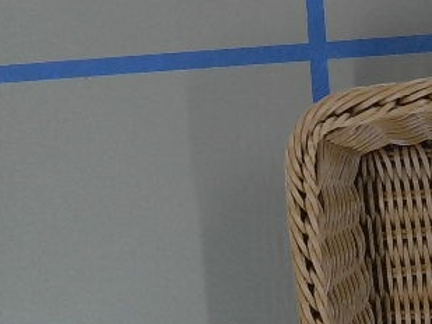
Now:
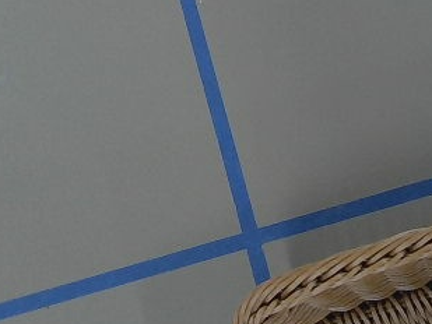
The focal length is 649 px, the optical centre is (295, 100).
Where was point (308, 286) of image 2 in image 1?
[385, 107]
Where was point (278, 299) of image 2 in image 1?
[350, 113]
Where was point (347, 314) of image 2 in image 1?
[406, 149]
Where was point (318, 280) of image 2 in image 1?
[397, 101]
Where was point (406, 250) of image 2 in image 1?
out of view
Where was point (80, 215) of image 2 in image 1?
out of view
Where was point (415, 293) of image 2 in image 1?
out of view
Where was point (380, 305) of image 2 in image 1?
out of view
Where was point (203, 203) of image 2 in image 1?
[272, 1]
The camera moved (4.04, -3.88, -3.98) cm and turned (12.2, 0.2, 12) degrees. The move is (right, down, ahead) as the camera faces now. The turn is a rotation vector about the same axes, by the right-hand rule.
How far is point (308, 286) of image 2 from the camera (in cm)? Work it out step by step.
In image 1: (385, 107)
Lens distortion: small
With the camera's turn undone = (385, 107) rotated by (-12.2, -0.2, -12) degrees = (399, 227)
Parallax in x = 399 − 308 = 91 px
Pixels from centre = 399 − 295 = 104 px
Depth = (focal length × move right − pixels from centre × move ahead) / parallax = (649 × 4.04 − 104 × (-3.98)) / 91 = (2621.96 − (-413.92)) / 91 = 3035.88 / 91 = 33.4 cm
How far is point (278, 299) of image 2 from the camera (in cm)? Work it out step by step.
In image 1: (350, 113)
Lens distortion: small
With the camera's turn undone = (350, 113) rotated by (-12.2, -0.2, -12) degrees = (365, 241)
Parallax in x = 365 − 278 = 87 px
Pixels from centre = 365 − 295 = 70 px
Depth = (focal length × move right − pixels from centre × move ahead) / parallax = (649 × 4.04 − 70 × (-3.98)) / 87 = (2621.96 − (-278.6)) / 87 = 2900.56 / 87 = 33.3 cm
